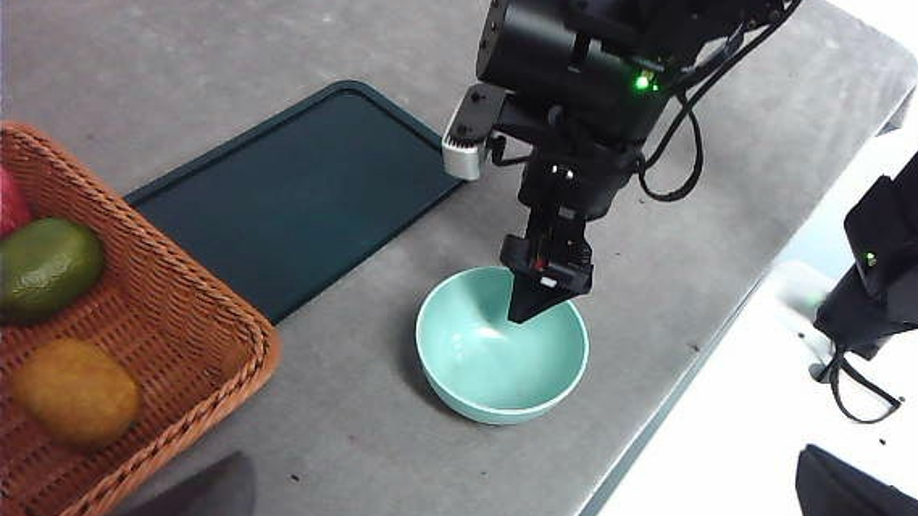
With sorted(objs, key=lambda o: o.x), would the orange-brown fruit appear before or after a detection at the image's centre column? before
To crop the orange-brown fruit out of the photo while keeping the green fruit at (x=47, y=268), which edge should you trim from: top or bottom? bottom
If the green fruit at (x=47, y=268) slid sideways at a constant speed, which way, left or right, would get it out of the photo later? right
